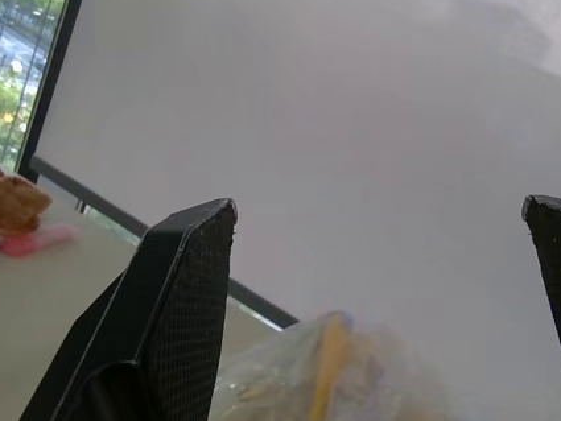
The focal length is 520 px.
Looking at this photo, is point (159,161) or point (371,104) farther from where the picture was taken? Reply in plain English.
Point (159,161) sits farther back.
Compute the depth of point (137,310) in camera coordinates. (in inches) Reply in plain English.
Depth: 2.6in.
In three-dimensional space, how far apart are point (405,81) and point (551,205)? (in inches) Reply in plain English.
My estimate is 23.6in.
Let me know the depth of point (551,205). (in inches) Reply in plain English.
About 3.6in from the camera.
